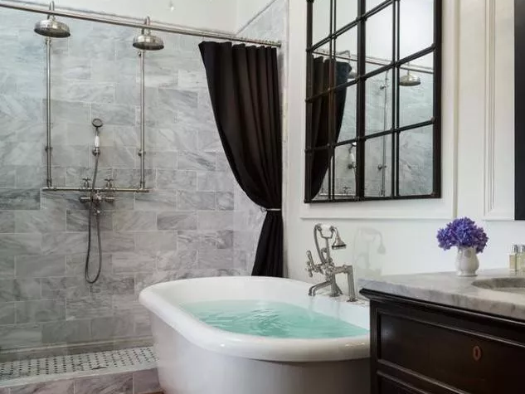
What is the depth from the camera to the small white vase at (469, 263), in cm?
173.9
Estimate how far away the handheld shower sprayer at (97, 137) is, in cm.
417.6
